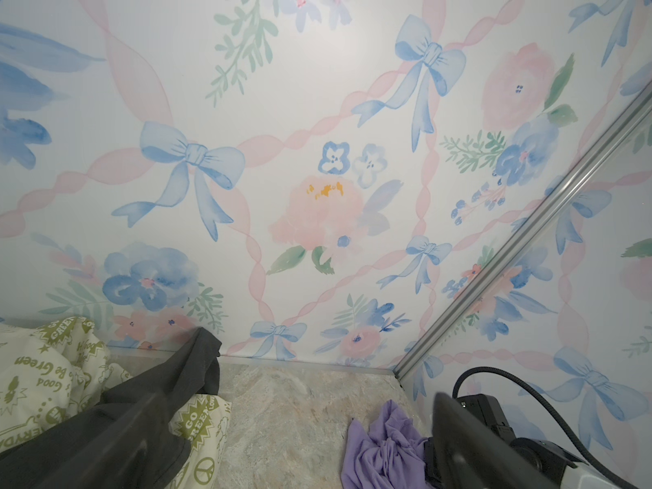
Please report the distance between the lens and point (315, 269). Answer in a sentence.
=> Looking through the camera, point (315, 269) is about 58.9 cm away.
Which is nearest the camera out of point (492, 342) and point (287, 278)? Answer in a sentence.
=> Of point (492, 342) and point (287, 278), the lower depth value goes to point (287, 278).
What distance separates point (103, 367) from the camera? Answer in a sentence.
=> Seen from the camera, point (103, 367) lies at a depth of 38.1 cm.
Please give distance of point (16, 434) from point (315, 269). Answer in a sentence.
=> The segment joining point (16, 434) and point (315, 269) has a length of 47.3 cm.
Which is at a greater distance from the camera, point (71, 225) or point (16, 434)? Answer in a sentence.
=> Comparing how far point (71, 225) and point (16, 434) are from the camera, the farther is point (71, 225).
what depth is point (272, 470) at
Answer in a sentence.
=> From where the picture was taken, point (272, 470) is about 46.0 cm away.
